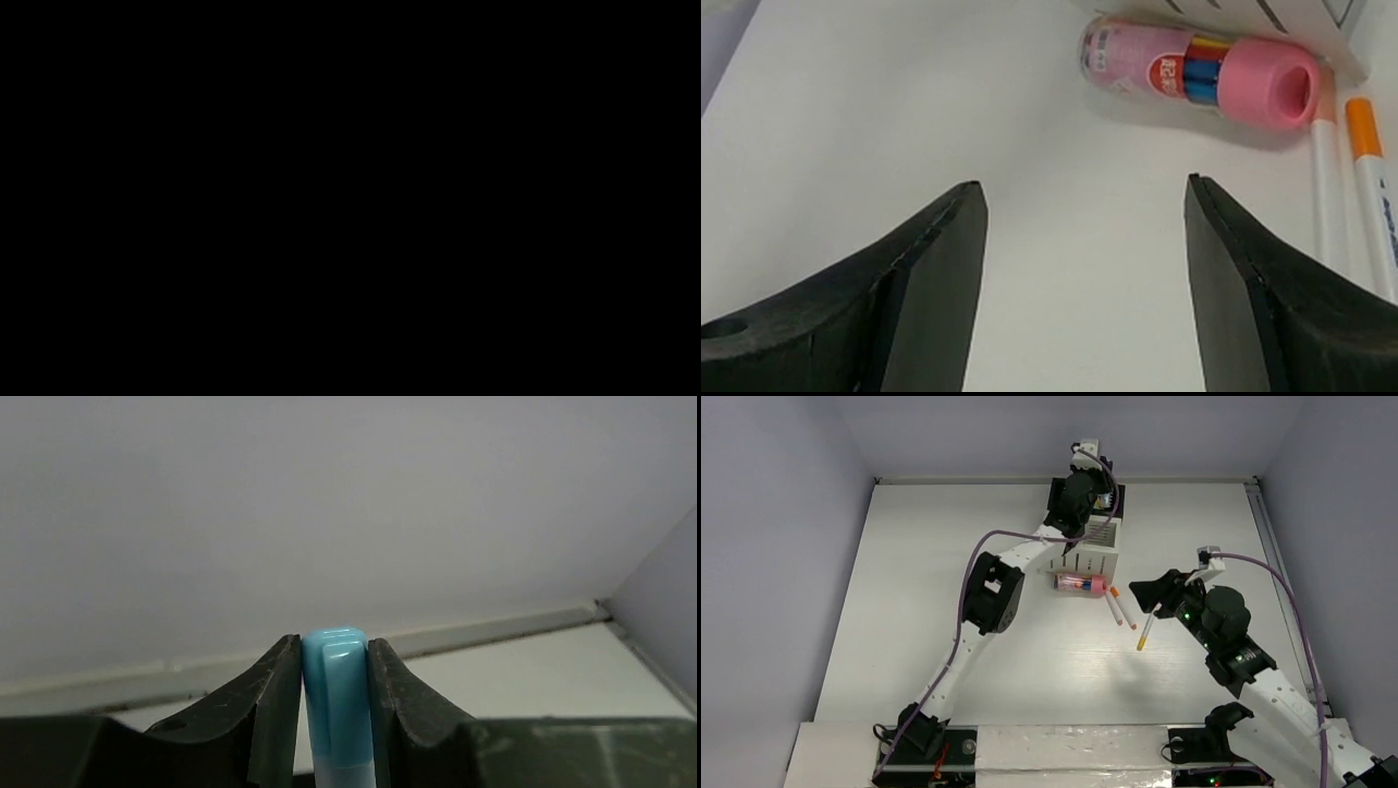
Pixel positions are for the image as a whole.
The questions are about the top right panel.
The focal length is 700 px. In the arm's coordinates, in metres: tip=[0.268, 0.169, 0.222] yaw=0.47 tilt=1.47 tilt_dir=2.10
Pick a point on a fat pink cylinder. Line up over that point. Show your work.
Fat pink cylinder: pixel (1203, 73)
Where the gripper would land: (1362, 368)
Gap right in the image ≈ -0.037 m
Gap up in the image ≈ 0.138 m
Image right, in the arm's axes = (cos(yaw), sin(yaw)) = (cos(0.47), sin(0.47)) = (0.892, 0.453)
Image up, in the arm's axes = (-sin(yaw), cos(yaw)) = (-0.453, 0.892)
Move = gap right × image right + gap up × image up = -0.037 × (0.892, 0.453) + 0.138 × (-0.453, 0.892) = (-0.096, 0.106) m
Target = tip + move = (0.268, 0.169) + (-0.096, 0.106) = (0.172, 0.275) m
Distance to move = √((-0.096)² + 0.106²) = 0.143 m
Already lined up (within 0.02 m)? 0.143 ≥ 0.02, so no
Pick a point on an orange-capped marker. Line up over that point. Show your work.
Orange-capped marker: pixel (1369, 180)
Where the gripper would land: (1362, 368)
Gap right in the image ≈ 0.023 m
Gap up in the image ≈ 0.076 m
Image right, in the arm's axes = (cos(yaw), sin(yaw)) = (cos(0.47), sin(0.47)) = (0.892, 0.453)
Image up, in the arm's axes = (-sin(yaw), cos(yaw)) = (-0.453, 0.892)
Move = gap right × image right + gap up × image up = 0.023 × (0.892, 0.453) + 0.076 × (-0.453, 0.892) = (-0.014, 0.078) m
Target = tip + move = (0.268, 0.169) + (-0.014, 0.078) = (0.254, 0.247) m
Distance to move = √((-0.014)² + 0.078²) = 0.079 m
Already lined up (within 0.02 m)? 0.079 ≥ 0.02, so no
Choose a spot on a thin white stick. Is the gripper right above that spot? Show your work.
Thin white stick: pixel (1324, 188)
Where the gripper would land: (1362, 368)
Gap right in the image ≈ 0.002 m
Gap up in the image ≈ 0.077 m
Image right, in the arm's axes = (cos(yaw), sin(yaw)) = (cos(0.47), sin(0.47)) = (0.892, 0.453)
Image up, in the arm's axes = (-sin(yaw), cos(yaw)) = (-0.453, 0.892)
Move = gap right × image right + gap up × image up = 0.002 × (0.892, 0.453) + 0.077 × (-0.453, 0.892) = (-0.033, 0.070) m
Target = tip + move = (0.268, 0.169) + (-0.033, 0.070) = (0.235, 0.239) m
Distance to move = √((-0.033)² + 0.070²) = 0.077 m
Lined up (within 0.02 m)? 0.077 ≥ 0.02, so no
